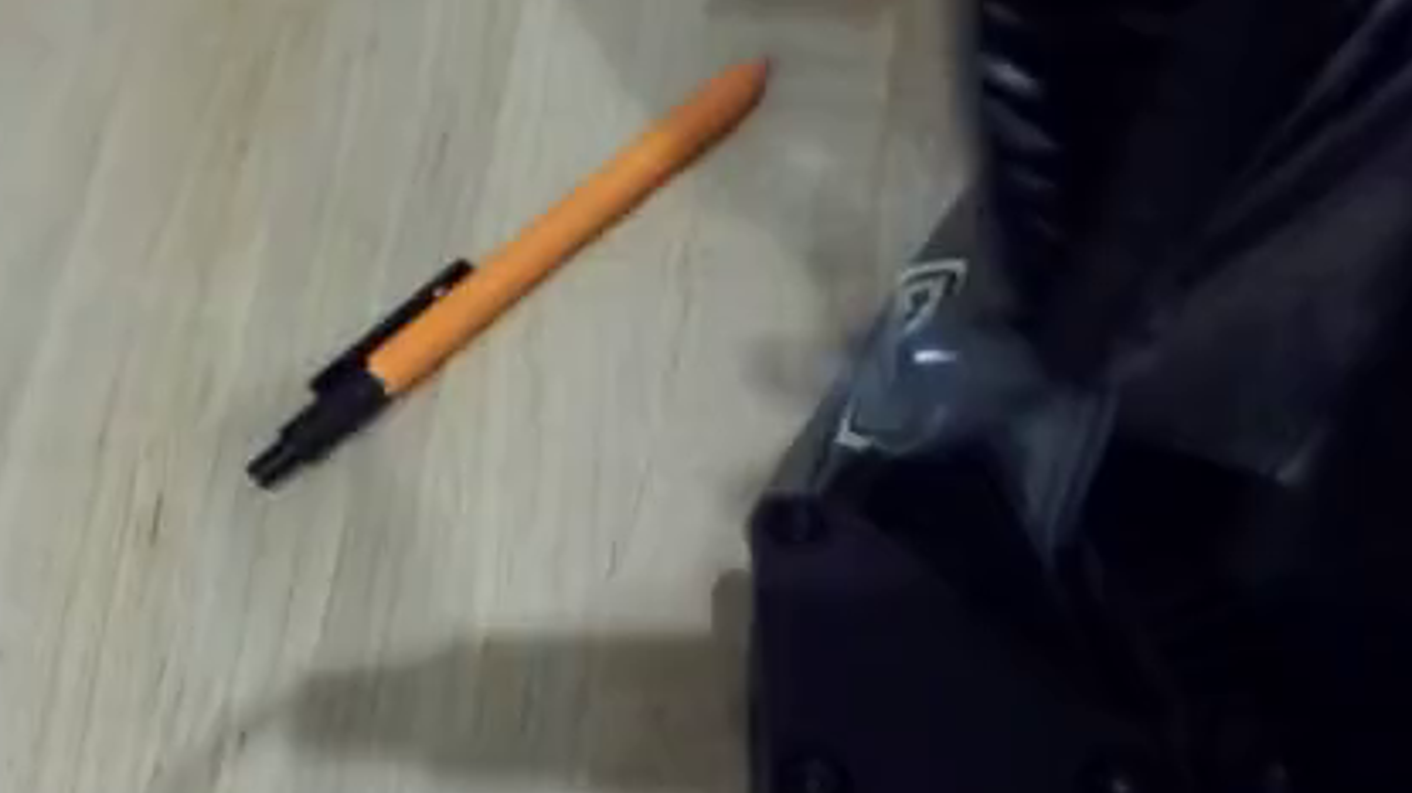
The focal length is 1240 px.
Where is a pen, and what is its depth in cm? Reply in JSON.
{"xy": [471, 294], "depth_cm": 27.1}
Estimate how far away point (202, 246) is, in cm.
28.4
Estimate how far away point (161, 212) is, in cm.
28.7
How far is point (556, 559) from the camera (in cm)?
26.2
